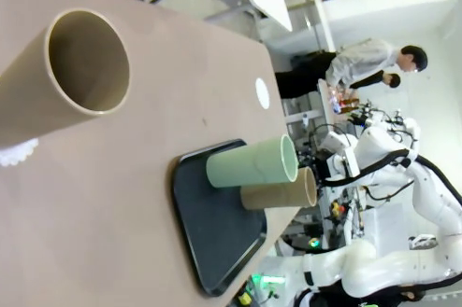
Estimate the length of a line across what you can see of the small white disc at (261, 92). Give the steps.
Physical size ~ 10.3 cm
Edge pixels: (257, 77), (267, 108)
Size in pixels = sqrt((267 - 257)**2 + (108 - 77)**2) = 33 px
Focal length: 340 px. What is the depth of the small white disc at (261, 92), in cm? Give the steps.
Depth = focal length * physical size / size in pixels = 340 * 10.3 / 33 = 106.1 cm
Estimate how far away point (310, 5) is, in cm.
353.4
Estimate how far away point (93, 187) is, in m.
0.396
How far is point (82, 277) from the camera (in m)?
0.360
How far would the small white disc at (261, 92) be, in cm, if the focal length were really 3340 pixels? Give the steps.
Depth = focal length * physical size / size in pixels = 3340 * 10.3 / 33 = 1042.5 cm
